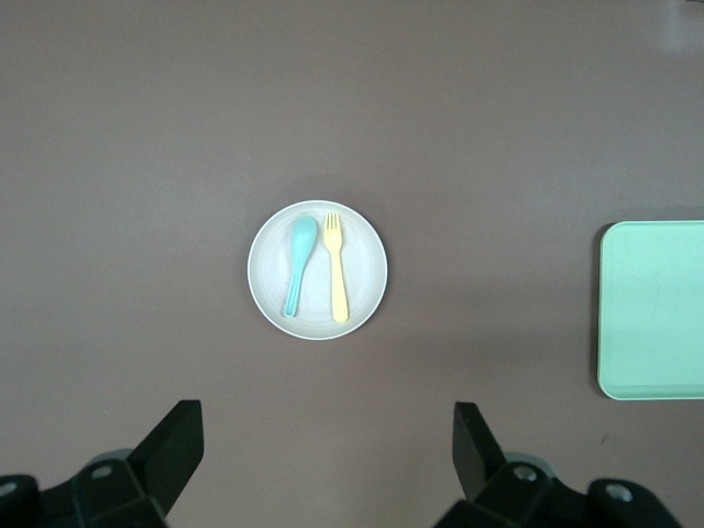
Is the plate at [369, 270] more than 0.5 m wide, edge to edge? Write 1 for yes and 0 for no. 0
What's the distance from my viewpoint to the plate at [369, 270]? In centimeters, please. 62.9 cm
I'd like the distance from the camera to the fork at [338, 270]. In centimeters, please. 62.2 cm
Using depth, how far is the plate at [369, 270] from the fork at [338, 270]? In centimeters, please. 4.5 cm
